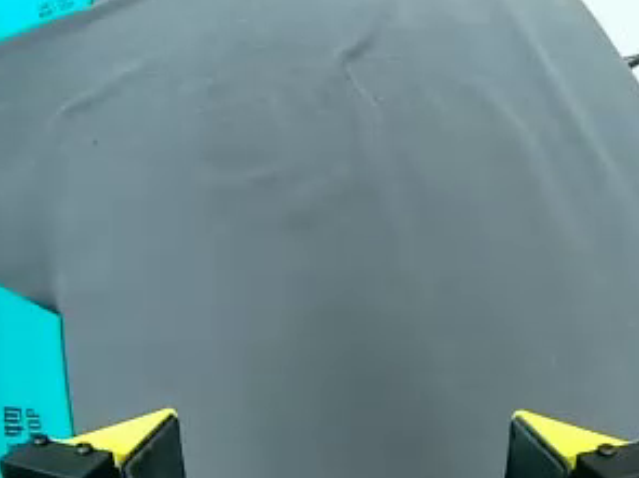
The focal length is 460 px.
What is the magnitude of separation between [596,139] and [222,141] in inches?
14.74

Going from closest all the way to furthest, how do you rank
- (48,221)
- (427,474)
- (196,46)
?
1. (427,474)
2. (48,221)
3. (196,46)

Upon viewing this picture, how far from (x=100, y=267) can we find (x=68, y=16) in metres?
0.365

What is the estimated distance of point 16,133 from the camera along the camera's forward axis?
16.08 inches

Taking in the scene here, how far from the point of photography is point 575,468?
72mm

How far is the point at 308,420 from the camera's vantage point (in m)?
0.310

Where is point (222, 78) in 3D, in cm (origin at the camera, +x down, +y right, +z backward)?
(-15.8, -9.8, -42.7)

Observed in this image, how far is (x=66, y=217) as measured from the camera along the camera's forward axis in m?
0.370

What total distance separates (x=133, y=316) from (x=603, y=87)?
1.762 ft

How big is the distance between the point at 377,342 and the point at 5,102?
484mm

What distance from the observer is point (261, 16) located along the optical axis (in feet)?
1.521

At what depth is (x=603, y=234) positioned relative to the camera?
0.364 metres

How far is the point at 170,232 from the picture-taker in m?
0.365

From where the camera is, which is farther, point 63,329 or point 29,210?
point 29,210

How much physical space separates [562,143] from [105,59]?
1.616 ft

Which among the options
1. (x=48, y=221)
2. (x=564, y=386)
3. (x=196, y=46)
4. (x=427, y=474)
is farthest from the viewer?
(x=196, y=46)

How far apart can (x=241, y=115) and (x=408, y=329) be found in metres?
0.241

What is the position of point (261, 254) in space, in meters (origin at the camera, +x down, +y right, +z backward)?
(0.012, -0.046, -0.358)

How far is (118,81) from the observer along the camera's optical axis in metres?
0.430

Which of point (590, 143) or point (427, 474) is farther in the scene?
point (590, 143)

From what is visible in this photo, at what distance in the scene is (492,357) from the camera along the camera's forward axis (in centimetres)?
32.5

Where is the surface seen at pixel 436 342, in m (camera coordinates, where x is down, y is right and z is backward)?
(0.078, 0.088, -0.331)

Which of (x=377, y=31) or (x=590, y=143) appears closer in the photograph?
(x=590, y=143)
